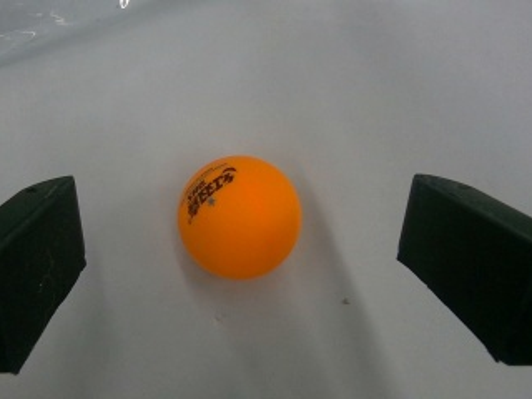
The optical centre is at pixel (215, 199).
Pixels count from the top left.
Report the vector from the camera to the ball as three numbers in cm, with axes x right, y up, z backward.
(0.7, -0.4, -10.4)

